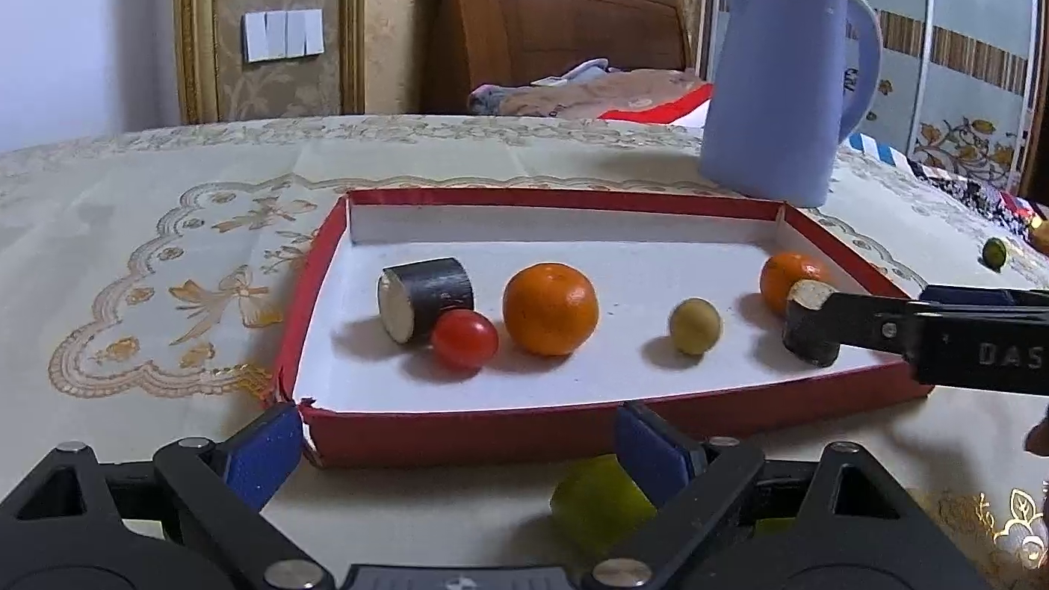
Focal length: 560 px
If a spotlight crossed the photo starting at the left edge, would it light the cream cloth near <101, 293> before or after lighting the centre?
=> Before
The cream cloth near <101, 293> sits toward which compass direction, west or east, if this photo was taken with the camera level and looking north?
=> West
